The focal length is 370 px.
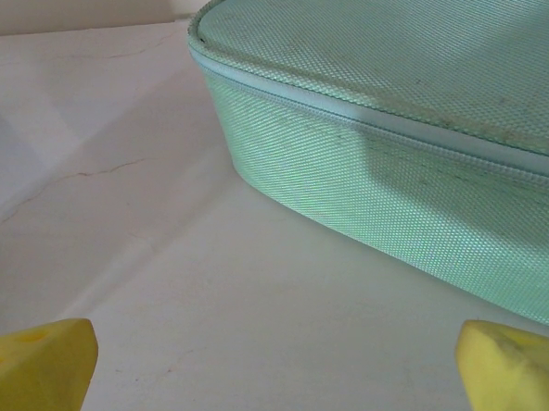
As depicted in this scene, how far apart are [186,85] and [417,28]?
214mm

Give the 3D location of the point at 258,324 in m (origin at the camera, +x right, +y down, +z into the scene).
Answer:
(-0.008, 0.056, 0.171)

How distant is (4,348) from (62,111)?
0.30 m

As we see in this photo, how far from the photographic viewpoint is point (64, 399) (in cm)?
8.1

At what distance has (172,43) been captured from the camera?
372 mm

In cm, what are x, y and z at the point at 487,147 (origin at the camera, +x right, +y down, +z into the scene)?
(6.4, -1.7, 10.9)

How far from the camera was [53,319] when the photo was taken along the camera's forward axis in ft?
0.61

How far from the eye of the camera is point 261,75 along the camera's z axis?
0.15 m

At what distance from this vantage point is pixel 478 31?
0.14 m

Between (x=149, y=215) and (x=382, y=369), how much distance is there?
15.6 cm

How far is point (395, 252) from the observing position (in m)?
0.17

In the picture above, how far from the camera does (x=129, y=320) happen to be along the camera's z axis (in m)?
0.18

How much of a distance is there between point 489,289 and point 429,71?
0.310 ft

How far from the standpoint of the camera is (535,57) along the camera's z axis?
129mm

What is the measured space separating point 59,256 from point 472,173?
0.22 m

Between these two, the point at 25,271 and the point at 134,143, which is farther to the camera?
the point at 134,143

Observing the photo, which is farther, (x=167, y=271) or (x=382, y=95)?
(x=167, y=271)

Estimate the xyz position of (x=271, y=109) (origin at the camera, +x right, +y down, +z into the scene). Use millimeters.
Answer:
(-1, -41, 156)

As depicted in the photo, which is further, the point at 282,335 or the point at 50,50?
the point at 50,50

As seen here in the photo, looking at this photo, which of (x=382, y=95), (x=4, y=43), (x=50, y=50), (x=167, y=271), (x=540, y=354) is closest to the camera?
(x=540, y=354)

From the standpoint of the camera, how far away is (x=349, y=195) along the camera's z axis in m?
0.17

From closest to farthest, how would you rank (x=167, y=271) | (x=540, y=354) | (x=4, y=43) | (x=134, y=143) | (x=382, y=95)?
(x=540, y=354) → (x=382, y=95) → (x=167, y=271) → (x=134, y=143) → (x=4, y=43)
